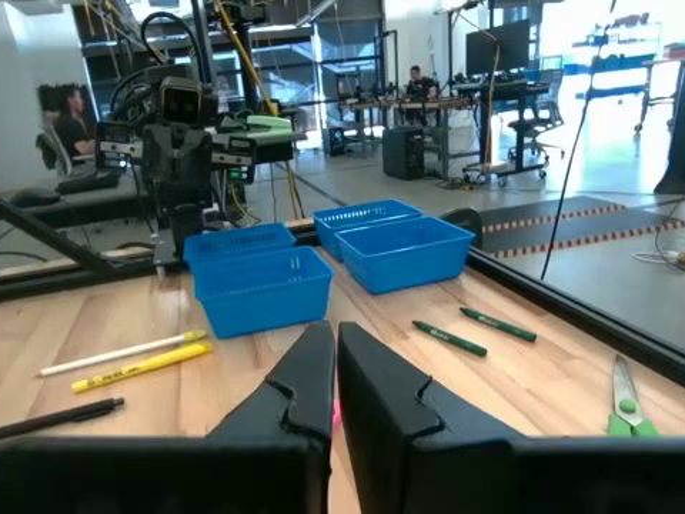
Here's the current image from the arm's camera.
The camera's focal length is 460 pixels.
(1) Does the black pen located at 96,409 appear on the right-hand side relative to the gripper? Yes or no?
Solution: No
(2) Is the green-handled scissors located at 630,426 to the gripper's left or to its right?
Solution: Right
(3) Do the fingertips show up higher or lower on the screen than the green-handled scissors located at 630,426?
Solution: Higher
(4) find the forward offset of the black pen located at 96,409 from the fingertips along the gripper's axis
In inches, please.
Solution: 9.3 in
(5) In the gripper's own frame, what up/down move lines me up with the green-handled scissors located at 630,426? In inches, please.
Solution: Down by 6.5 in
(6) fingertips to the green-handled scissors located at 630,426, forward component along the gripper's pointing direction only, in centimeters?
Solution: 16.4 cm
